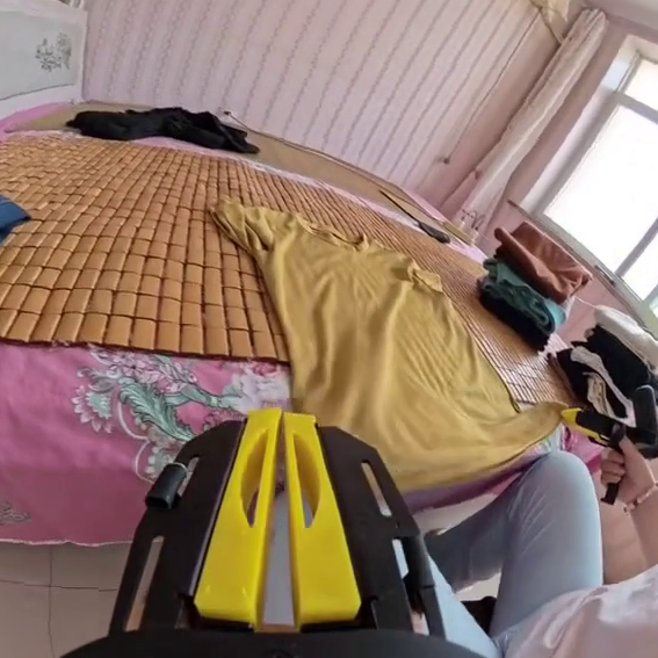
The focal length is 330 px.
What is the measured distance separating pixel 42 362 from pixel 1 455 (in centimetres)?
9.8

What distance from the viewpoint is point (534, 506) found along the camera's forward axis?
55.6 centimetres

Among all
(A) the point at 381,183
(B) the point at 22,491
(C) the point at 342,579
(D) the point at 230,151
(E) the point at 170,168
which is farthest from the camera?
(A) the point at 381,183

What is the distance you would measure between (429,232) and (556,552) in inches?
53.43

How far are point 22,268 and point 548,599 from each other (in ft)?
3.158

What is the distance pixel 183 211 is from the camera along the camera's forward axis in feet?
1.893

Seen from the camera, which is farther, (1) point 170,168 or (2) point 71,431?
(1) point 170,168

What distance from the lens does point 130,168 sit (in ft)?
2.248

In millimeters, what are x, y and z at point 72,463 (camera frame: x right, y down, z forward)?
(-231, 109, 215)

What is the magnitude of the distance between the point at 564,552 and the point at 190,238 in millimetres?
876

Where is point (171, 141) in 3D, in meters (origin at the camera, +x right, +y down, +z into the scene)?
(-0.532, -0.713, 1.019)

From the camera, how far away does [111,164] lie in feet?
2.199

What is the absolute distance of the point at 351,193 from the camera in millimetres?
1385

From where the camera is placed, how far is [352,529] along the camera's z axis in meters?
0.069

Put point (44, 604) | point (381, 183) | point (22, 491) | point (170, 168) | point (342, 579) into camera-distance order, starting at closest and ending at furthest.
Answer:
point (342, 579), point (22, 491), point (44, 604), point (170, 168), point (381, 183)

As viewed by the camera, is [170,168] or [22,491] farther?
[170,168]

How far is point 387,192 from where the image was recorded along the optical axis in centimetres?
191.2

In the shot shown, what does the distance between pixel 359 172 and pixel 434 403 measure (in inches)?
77.12

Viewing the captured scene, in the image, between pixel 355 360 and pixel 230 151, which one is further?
pixel 230 151

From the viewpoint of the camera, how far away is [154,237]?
1.514ft

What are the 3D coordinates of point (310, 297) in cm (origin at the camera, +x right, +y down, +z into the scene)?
(-2.8, -4.9, 51.1)

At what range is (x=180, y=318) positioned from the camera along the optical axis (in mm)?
360

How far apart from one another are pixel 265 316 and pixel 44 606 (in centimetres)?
76.6
